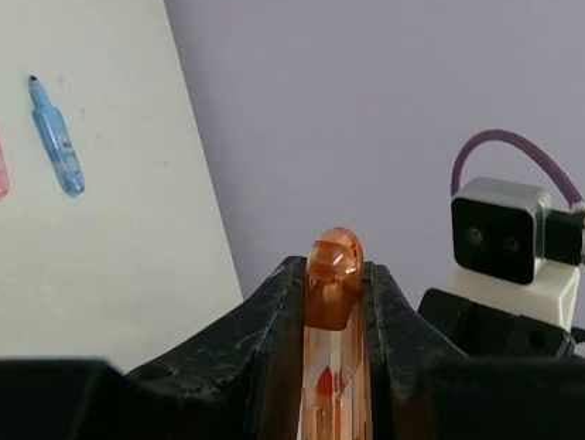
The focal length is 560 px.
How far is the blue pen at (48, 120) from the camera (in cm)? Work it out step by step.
Actual size ≈ 11.3 cm
Edges: (32, 76), (77, 194)
Size in pixels = sqrt((77 - 32)^2 + (194 - 76)^2) = 126 px
Depth = focal length * actual size / size in pixels = 560 * 11.3 / 126 = 50.2 cm
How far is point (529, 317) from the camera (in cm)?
22.4
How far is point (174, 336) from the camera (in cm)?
60.4
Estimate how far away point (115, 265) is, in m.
0.541
